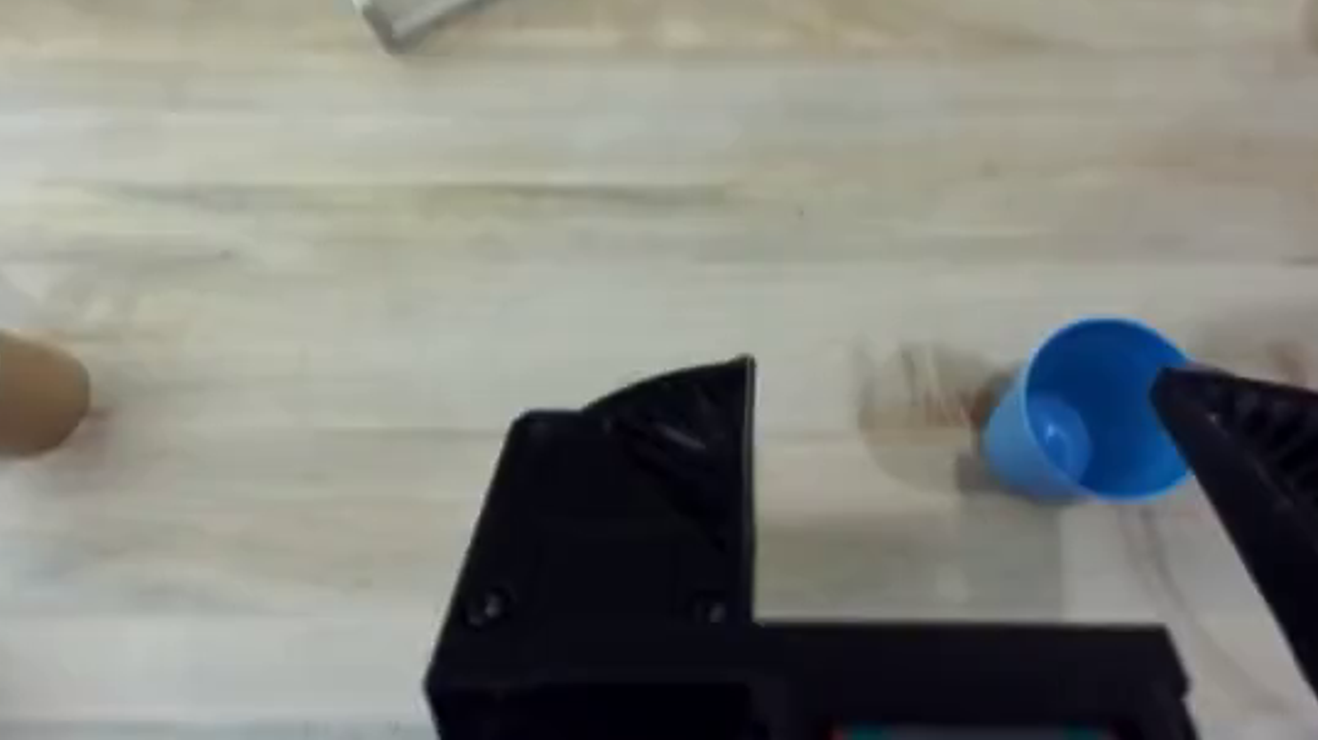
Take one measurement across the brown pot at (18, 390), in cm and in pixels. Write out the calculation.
Real size ~ 5.8 cm
Edge pixels: (36, 339), (36, 454)
Size in the image = 454 - 339 = 115 px
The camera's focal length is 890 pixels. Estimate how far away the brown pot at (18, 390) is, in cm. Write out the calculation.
Depth = focal length * real size / size in the image = 890 * 5.8 / 115 = 44.9 cm
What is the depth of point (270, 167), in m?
0.520
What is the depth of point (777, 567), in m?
0.445
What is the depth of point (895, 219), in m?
0.503
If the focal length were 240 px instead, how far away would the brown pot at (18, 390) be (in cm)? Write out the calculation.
Depth = focal length * real size / size in the image = 240 * 5.8 / 115 = 12.1 cm
